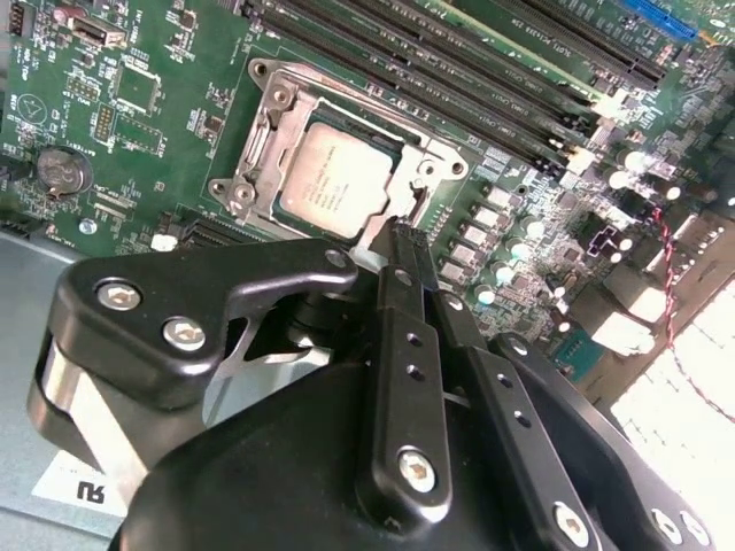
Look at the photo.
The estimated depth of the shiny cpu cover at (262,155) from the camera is 197 mm.
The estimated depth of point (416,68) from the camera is 183 mm.
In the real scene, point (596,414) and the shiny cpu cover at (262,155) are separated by 159 mm, point to point.
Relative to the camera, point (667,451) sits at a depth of 184 mm.
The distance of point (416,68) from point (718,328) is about 163 mm.
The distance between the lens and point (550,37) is 179 mm.
